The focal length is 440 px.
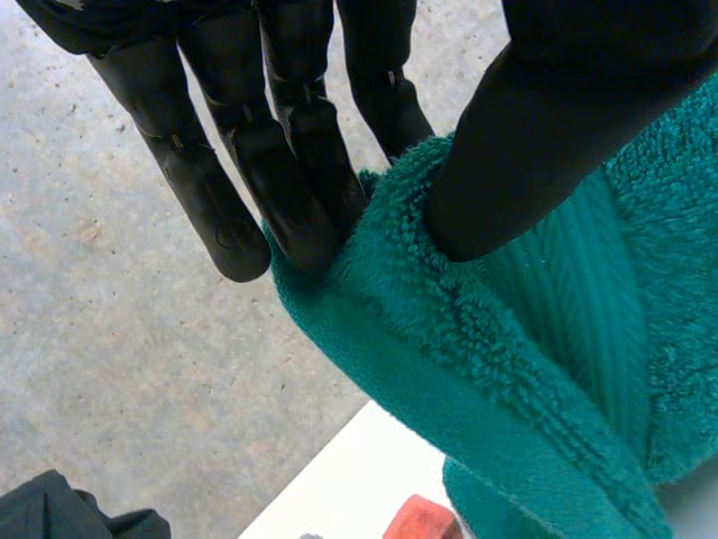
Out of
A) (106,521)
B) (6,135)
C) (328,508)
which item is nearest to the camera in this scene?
(106,521)

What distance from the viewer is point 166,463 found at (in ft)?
1.803

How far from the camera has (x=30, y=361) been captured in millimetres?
520

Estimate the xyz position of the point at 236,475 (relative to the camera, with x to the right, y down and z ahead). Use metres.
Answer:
(-0.161, 0.263, 0.569)

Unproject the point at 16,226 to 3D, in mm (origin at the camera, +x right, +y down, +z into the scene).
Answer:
(-414, -57, 525)

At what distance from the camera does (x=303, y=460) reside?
0.591 meters

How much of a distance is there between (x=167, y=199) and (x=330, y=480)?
1.321ft

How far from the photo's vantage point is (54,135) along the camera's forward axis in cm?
54.2

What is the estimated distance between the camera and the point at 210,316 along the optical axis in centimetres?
57.4

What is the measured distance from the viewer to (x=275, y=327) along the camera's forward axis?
0.594m

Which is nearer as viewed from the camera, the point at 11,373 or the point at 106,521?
the point at 106,521

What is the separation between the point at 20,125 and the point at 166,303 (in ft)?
0.911

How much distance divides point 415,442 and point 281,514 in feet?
0.710

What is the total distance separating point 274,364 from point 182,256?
186 mm

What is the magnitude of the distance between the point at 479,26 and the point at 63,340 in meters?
0.754

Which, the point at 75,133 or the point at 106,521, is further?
the point at 75,133

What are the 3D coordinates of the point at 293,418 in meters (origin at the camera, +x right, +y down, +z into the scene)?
(-0.090, 0.195, 0.592)

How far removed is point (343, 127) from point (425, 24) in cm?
22.1

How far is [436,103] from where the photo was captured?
0.678 m

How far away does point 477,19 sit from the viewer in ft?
2.319

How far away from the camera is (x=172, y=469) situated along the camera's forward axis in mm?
550

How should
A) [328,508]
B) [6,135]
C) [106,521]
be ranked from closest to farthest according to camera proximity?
[106,521] → [328,508] → [6,135]

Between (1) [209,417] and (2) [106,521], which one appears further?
(1) [209,417]
